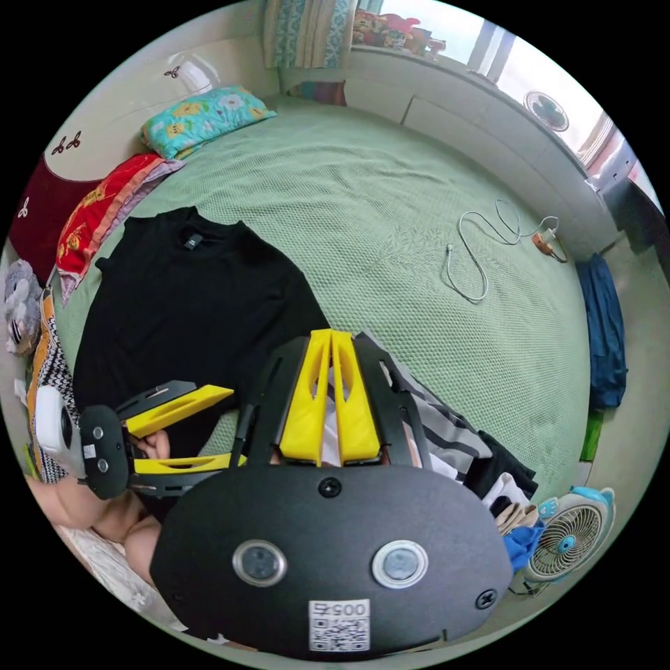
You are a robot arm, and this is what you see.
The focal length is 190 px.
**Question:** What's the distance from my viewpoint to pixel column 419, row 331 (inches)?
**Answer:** 10 in

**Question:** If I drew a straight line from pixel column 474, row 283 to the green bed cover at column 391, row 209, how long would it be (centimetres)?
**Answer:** 22 cm

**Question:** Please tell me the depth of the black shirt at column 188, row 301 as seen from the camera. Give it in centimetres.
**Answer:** 23 cm

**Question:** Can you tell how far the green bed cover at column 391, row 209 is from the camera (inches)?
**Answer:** 13 in

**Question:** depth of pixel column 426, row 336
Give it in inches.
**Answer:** 10 in

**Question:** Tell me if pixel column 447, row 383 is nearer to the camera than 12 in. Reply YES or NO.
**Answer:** YES

